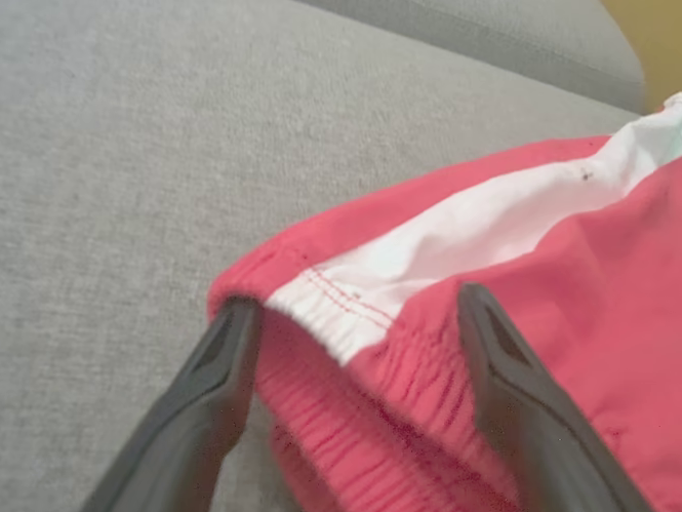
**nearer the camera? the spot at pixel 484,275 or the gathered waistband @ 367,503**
gathered waistband @ 367,503

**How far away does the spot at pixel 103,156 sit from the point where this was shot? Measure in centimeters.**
15.5

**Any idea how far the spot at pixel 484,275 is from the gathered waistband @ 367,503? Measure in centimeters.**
6.2

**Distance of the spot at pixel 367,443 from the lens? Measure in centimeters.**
9.7

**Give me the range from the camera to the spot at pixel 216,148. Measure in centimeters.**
17.3

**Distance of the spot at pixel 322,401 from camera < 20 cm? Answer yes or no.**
yes

